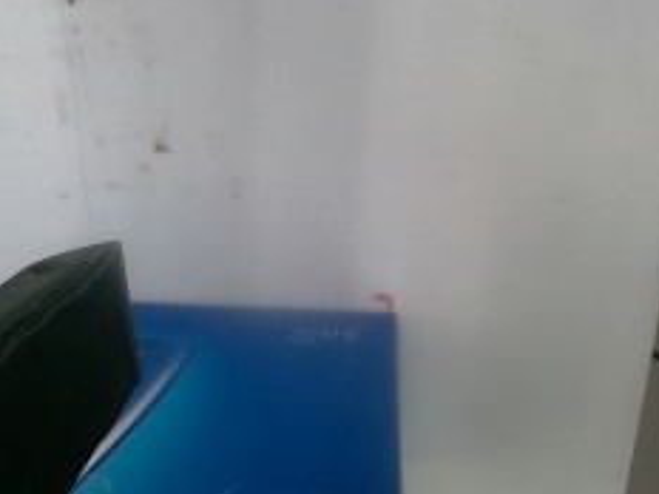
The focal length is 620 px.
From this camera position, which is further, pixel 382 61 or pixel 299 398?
pixel 382 61

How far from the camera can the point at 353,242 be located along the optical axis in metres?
0.32

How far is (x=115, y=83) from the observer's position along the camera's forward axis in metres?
0.30

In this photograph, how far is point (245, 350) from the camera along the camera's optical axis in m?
0.29

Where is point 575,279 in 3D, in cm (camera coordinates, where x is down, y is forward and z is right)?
(1.7, 31.2, 12.8)

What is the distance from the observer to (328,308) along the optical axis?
1.075ft

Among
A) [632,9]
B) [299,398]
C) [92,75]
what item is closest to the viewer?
[299,398]

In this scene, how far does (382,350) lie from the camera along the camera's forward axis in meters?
0.29

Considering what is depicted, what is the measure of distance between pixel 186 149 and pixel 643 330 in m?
0.26

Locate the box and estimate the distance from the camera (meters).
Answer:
(257, 427), 0.231 meters

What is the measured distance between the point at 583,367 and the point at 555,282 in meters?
0.05

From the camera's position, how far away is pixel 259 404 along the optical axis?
24.6 centimetres

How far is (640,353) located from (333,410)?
185mm

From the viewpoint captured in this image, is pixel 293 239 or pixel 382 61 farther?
pixel 293 239

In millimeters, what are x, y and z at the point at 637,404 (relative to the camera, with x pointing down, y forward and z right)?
(88, 332, 172)

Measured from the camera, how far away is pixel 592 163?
0.29 m

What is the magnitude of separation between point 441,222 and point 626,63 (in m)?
0.11

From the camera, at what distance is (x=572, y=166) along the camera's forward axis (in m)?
0.29
